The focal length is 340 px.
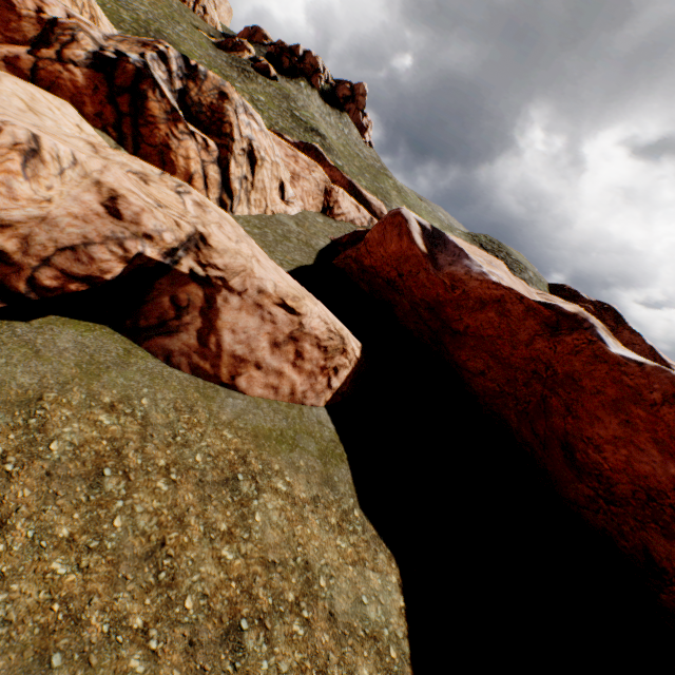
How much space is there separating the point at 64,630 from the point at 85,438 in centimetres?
353

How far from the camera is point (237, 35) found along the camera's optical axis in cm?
6688

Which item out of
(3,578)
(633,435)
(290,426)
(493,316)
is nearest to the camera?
(3,578)

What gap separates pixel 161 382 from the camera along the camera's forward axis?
9812mm

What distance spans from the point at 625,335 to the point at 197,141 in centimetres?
5897

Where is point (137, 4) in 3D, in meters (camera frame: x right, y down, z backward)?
(-26.41, -43.97, -44.59)

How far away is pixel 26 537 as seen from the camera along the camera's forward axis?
6.03m

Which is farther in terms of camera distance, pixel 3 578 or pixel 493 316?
pixel 493 316

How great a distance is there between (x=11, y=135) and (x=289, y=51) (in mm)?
70087

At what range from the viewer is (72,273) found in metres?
8.90

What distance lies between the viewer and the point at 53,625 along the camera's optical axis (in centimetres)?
547

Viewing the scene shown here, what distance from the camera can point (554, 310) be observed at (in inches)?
552

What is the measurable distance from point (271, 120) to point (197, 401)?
45.7 meters

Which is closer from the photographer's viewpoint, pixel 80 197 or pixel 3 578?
pixel 3 578

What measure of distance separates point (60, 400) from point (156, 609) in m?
5.02

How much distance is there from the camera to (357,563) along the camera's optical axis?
879cm

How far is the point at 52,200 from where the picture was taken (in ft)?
28.6

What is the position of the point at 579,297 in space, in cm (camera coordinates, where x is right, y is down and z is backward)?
(3893, -636, -5428)

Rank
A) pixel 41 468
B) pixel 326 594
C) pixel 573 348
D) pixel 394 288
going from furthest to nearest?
pixel 394 288 → pixel 573 348 → pixel 326 594 → pixel 41 468

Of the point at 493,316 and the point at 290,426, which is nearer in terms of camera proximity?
the point at 290,426

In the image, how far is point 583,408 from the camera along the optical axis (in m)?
13.4

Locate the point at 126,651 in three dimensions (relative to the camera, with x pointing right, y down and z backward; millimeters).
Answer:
(-3564, 5288, -5688)

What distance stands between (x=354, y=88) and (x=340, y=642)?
82.8 metres
